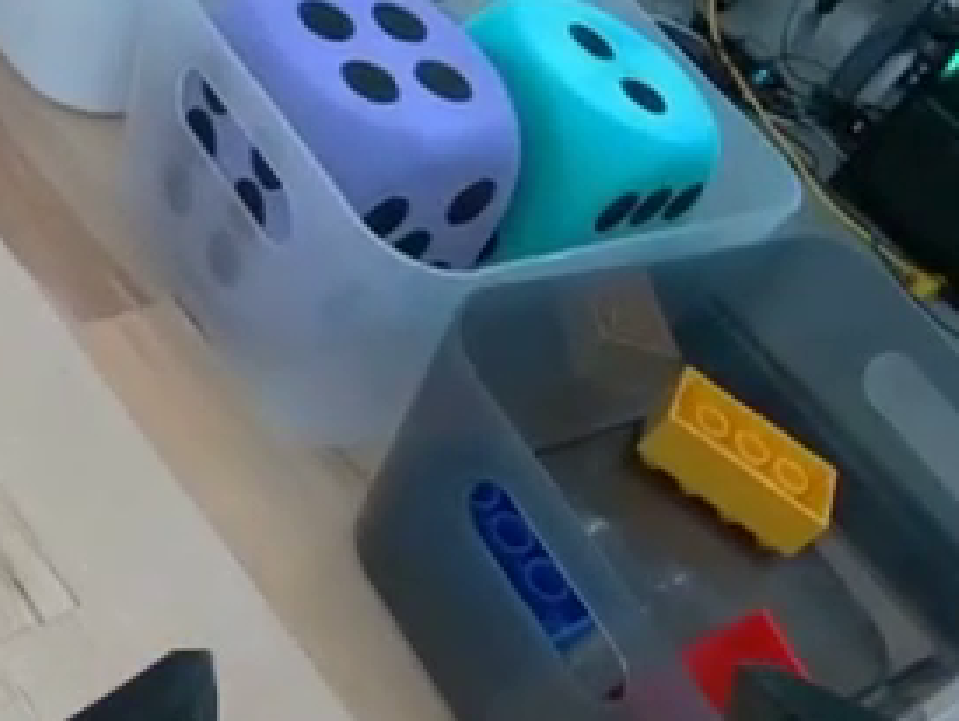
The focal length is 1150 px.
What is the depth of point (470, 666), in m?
0.288
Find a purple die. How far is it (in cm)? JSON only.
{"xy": [379, 78], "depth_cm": 30.5}
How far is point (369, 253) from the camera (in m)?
0.272
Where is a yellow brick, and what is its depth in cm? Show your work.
Location: (712, 446)
Edge pixels: (664, 413), (826, 524)
Span in pixels = √((826 − 664)² + (524 − 413)²) = 196 px
Actual span ≈ 6.4 cm
Depth = focal length × actual span / span in pixels = 1150 × 6.4 / 196 = 37.6 cm
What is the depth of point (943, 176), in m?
2.571
